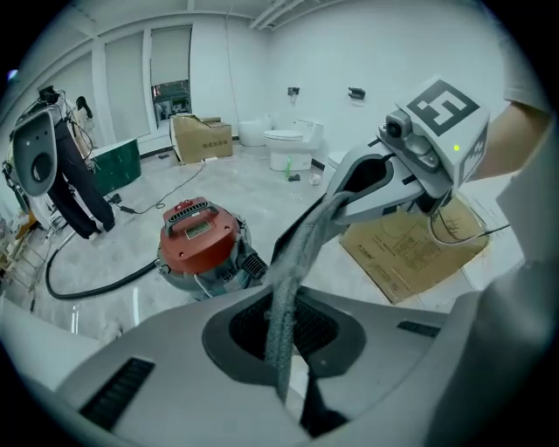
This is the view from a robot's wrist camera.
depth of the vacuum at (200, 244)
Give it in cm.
approx. 27.1 centimeters

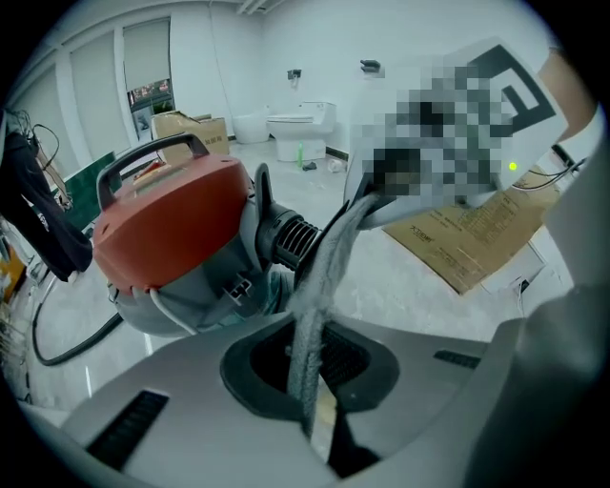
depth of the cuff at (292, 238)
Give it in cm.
approx. 13.3 centimeters

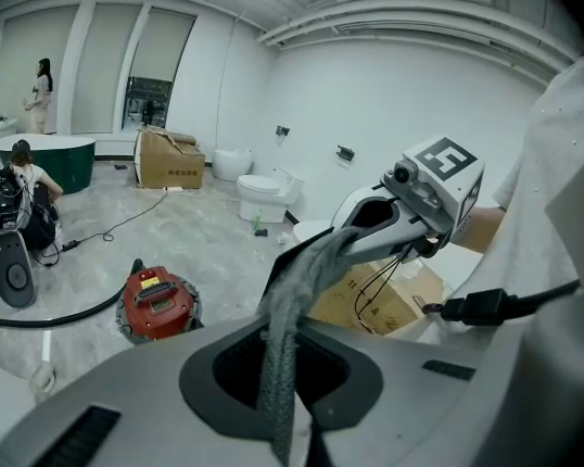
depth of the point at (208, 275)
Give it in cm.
approx. 104.3 centimeters

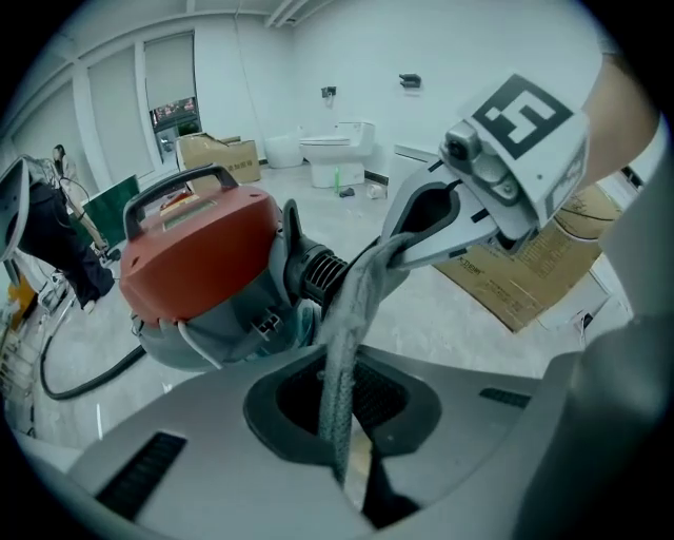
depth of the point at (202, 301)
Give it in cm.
approx. 10.7 centimeters

